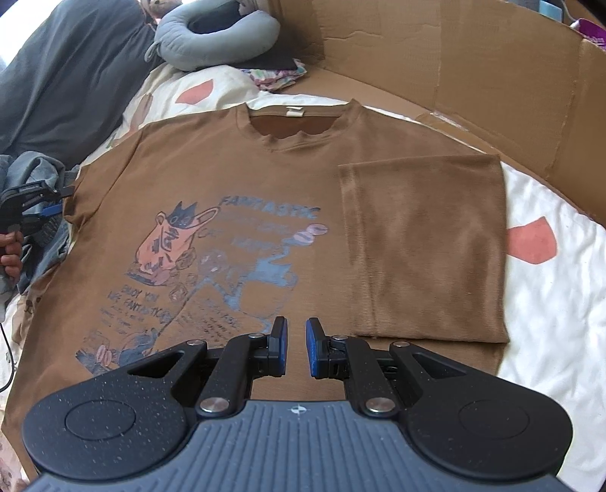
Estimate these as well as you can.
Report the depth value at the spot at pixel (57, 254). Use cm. 34.3 cm
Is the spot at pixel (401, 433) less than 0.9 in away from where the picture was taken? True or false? False
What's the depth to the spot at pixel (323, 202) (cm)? 28.5 cm
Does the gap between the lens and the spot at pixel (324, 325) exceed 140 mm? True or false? True
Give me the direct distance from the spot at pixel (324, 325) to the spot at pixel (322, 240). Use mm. 81 mm
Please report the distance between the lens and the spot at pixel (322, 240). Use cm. 26.0 cm
